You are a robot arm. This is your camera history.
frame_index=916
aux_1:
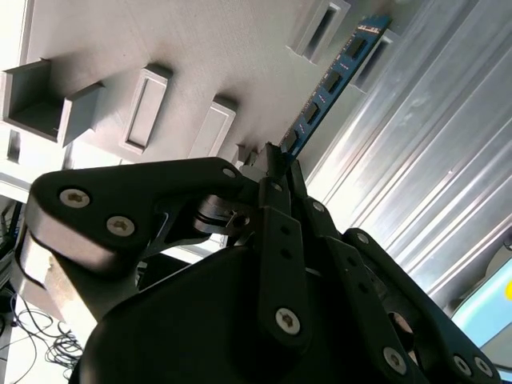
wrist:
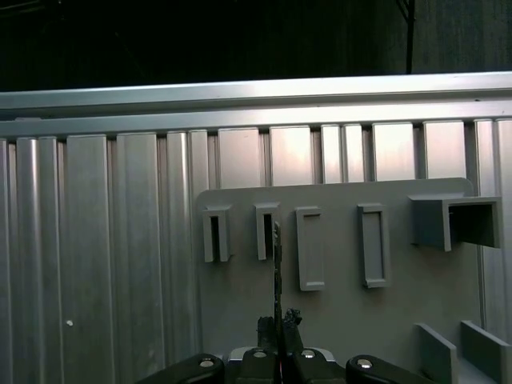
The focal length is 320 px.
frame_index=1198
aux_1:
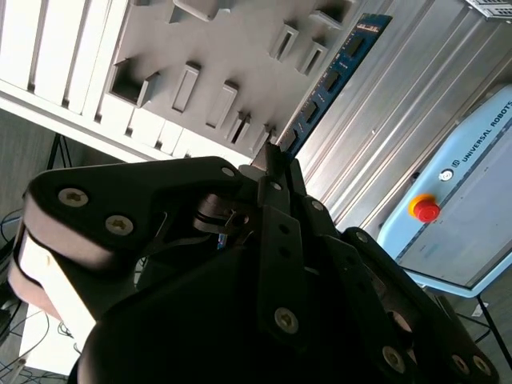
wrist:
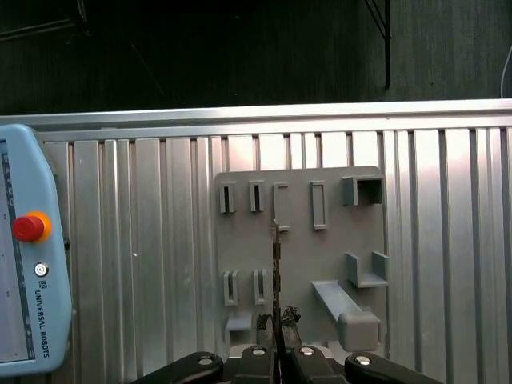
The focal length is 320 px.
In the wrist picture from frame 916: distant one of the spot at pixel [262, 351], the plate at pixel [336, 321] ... The plate at pixel [336, 321].
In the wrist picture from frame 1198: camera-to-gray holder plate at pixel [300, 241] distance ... 39 cm.
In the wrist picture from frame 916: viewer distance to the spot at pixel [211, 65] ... 105 cm.
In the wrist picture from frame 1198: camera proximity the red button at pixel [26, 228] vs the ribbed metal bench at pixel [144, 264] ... The red button.
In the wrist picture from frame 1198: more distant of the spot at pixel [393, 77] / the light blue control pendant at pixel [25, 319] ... The spot at pixel [393, 77].
